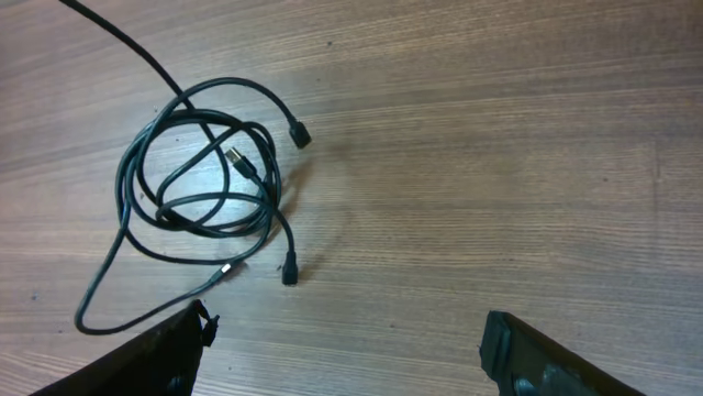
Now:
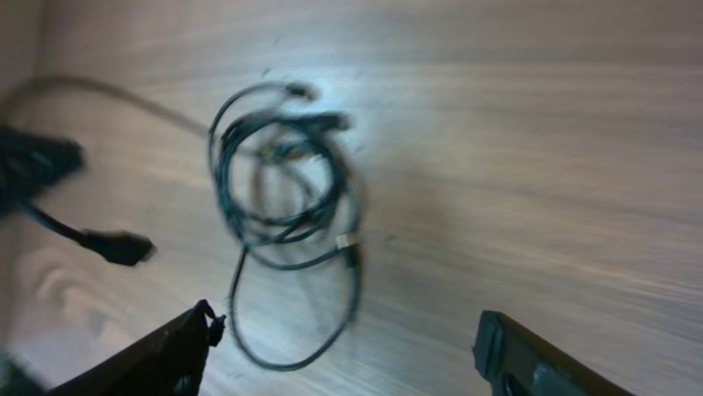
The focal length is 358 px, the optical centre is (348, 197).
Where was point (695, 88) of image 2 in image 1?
[465, 114]
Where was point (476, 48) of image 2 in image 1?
[321, 101]
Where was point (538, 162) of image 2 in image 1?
[381, 181]
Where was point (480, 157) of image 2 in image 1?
[339, 185]
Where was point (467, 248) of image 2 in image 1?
[342, 260]
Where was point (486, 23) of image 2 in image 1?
[325, 81]
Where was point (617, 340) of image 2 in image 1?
[461, 306]
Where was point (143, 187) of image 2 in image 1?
[24, 273]
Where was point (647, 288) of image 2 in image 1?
[470, 261]
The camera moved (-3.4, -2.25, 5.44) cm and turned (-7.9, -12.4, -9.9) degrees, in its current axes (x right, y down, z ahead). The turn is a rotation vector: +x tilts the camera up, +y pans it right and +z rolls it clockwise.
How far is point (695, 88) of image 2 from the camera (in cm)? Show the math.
In image 1: (465, 114)
Lens distortion: small
Without the rotation = (465, 114) rotated by (7.9, 12.4, 9.9) degrees = (586, 80)
Parallax in x = 586 - 695 = -109 px
Pixels from centre = 586 - 348 = 238 px
Depth = (focal length * move right - pixels from centre * move ahead) / parallax = (358 * (-3.4) - 238 * 5.44) / (-109) = (-1217.2 - 1294.72) / (-109) = -2511.92 / (-109) = 23.0 cm
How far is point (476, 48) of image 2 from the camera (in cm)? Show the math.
In image 1: (321, 101)
Lens distortion: small
Without the rotation = (321, 101) rotated by (7.9, 12.4, 9.9) degrees = (422, 48)
Parallax in x = 422 - 476 = -54 px
Pixels from centre = 422 - 348 = 74 px
Depth = (focal length * move right - pixels from centre * move ahead) / parallax = (358 * (-3.4) - 74 * 5.44) / (-54) = (-1217.2 - 402.56) / (-54) = -1619.76 / (-54) = 30.0 cm
